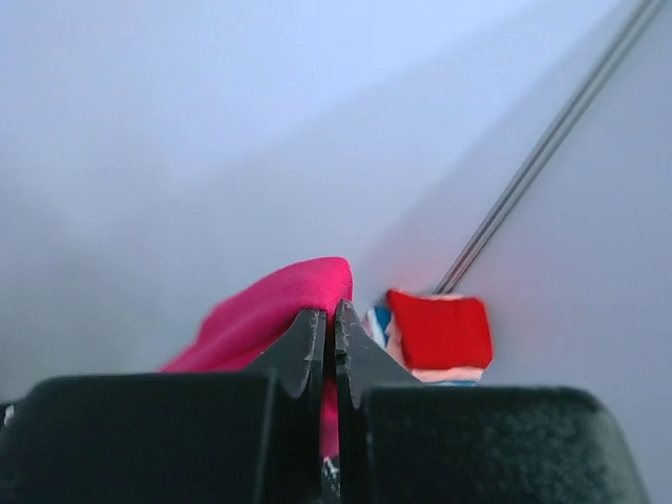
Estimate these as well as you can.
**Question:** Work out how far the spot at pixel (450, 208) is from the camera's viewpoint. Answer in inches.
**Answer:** 32.9 inches

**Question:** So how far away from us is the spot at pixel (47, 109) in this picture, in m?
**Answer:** 0.377 metres

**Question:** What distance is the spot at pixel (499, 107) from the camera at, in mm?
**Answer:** 682 millimetres

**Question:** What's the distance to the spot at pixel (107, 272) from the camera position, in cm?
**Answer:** 53.9 centimetres

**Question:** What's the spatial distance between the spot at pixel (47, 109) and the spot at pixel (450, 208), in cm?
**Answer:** 68.1 centimetres

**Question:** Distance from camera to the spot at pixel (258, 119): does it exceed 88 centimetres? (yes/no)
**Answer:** no

